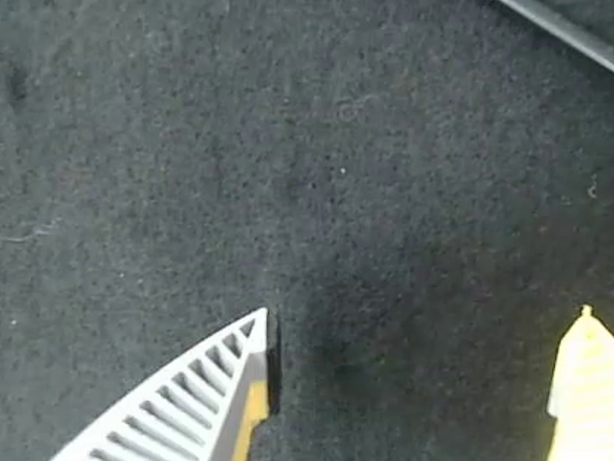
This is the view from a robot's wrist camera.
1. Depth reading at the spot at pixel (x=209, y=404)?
101 millimeters.
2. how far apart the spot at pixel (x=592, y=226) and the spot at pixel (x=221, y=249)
69 millimeters.
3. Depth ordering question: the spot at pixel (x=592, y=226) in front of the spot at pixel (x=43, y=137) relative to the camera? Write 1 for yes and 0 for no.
1
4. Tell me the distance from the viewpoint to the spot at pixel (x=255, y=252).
132 millimeters.
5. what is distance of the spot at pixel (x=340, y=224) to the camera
128 millimeters.
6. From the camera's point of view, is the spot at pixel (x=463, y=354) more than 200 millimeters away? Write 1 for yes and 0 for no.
0
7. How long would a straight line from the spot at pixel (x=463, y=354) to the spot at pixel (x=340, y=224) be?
33 millimeters.
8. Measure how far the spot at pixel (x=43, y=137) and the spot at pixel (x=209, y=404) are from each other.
73 millimeters.
